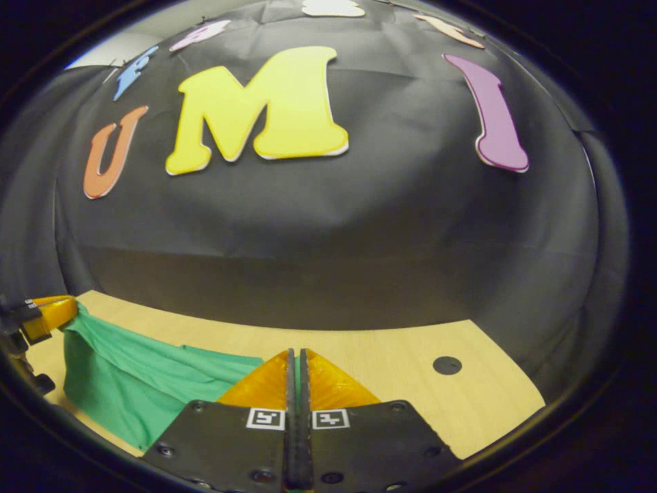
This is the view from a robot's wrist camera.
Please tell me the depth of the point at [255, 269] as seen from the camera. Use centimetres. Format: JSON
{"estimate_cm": 38.4}

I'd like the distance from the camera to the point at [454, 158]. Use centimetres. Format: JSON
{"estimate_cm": 31.4}

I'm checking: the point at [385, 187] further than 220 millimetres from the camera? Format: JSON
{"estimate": true}

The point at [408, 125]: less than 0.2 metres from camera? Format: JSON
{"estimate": false}

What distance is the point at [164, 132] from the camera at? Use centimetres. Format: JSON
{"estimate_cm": 31.1}

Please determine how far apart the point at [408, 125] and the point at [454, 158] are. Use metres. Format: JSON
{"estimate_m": 0.097}

